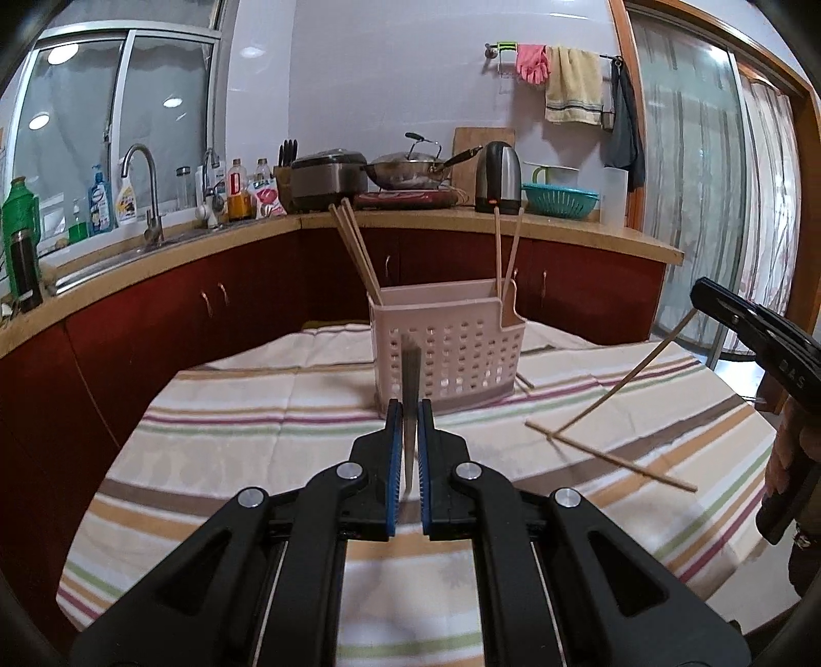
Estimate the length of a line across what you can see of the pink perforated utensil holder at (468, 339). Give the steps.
Physical span ≈ 15.6 cm
Opposite edges: (444, 283), (455, 410)
Apparent span = sqrt((455 - 444)^2 + (410 - 283)^2) = 127 px
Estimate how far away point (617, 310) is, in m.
0.69
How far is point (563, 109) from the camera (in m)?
0.87
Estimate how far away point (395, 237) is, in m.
0.85
